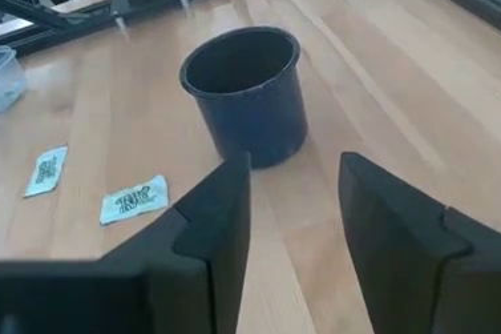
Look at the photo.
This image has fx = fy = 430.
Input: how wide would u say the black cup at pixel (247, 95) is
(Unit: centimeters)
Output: 8.3 cm
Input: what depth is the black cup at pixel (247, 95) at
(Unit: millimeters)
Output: 321 mm
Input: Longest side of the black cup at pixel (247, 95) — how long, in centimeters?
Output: 12.7 cm
